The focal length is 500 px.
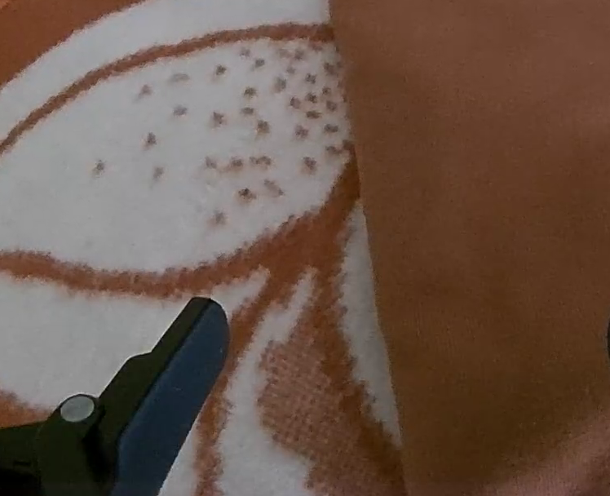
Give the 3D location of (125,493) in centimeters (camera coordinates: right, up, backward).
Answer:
(-3.0, -4.0, -7.0)

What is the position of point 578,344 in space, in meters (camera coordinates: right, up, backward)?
(0.084, -0.034, -0.141)

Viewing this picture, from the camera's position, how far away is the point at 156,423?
0.085 meters

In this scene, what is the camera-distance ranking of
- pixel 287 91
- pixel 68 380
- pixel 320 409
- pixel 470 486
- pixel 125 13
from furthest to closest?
pixel 125 13, pixel 287 91, pixel 68 380, pixel 320 409, pixel 470 486

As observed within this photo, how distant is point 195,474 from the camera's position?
7.53 inches

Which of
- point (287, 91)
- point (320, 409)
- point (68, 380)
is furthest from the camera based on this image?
point (287, 91)

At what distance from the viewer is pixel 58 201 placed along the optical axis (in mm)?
251

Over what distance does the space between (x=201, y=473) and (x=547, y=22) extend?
0.245 meters

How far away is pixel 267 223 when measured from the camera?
0.222 meters

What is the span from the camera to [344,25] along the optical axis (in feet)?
0.721

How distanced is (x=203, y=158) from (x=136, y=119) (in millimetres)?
54

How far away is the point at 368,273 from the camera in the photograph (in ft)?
0.677

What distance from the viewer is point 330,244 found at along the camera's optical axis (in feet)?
0.703

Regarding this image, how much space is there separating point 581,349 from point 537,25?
0.467 ft

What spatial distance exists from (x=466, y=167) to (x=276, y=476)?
140 millimetres

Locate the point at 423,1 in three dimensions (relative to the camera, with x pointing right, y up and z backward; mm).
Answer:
(52, 114, -209)

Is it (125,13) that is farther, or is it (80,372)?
(125,13)

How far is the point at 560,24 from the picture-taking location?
186 millimetres

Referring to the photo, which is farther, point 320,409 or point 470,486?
point 320,409

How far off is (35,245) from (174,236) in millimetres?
87

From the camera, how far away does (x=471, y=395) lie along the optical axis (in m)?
0.148

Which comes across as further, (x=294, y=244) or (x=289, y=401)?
(x=294, y=244)

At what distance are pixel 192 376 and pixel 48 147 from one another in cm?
22.5
